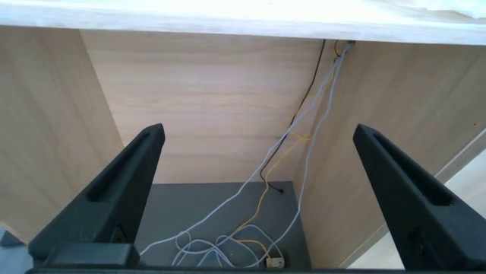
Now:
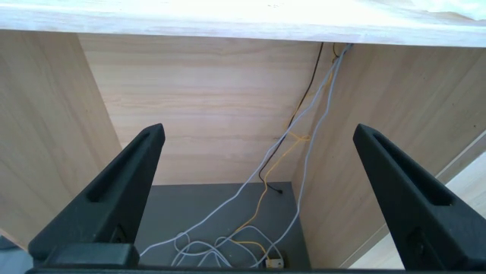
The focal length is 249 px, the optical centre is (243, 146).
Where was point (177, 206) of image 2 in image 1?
[178, 205]
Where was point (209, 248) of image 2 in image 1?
[211, 246]
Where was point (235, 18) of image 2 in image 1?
[238, 15]
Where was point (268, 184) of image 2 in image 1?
[269, 183]
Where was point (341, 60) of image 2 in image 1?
[342, 60]
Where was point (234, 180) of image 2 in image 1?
[235, 179]
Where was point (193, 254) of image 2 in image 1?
[194, 252]
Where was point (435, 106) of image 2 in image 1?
[435, 105]
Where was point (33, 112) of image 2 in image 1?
[37, 109]
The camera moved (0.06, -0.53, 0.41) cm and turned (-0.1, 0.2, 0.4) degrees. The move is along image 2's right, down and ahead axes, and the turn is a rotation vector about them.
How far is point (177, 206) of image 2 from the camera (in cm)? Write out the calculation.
Match in image 1: (178, 205)
Lens distortion: small
Corrected for the turn = (178, 205) rotated by (0.1, -0.2, -0.4) degrees = (178, 205)
Shift in x = 178 - 177 = 1 px, too small to triangulate
Depth ≈ 104.0 cm
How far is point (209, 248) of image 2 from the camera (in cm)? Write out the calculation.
Match in image 1: (211, 246)
Lens distortion: small
Corrected for the turn = (211, 246) rotated by (0.1, -0.2, -0.4) degrees = (211, 246)
Shift in x = 211 - 209 = 2 px, too small to triangulate
Depth ≈ 95.1 cm
